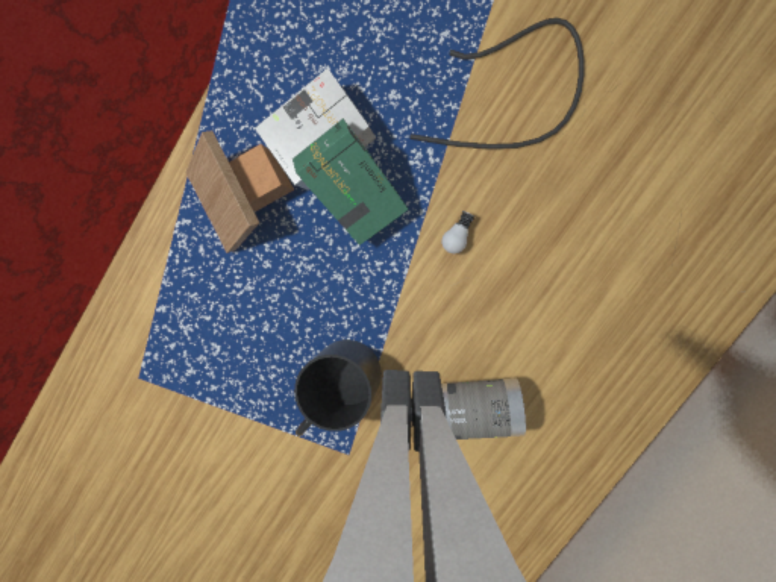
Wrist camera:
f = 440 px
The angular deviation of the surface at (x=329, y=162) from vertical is 52 degrees.
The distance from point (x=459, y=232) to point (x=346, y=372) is 21.9 cm.
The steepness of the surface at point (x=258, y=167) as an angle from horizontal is 0 degrees.
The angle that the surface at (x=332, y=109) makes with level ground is 0 degrees.
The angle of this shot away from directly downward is 9 degrees.
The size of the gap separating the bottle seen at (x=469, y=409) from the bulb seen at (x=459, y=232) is 14.8 cm.
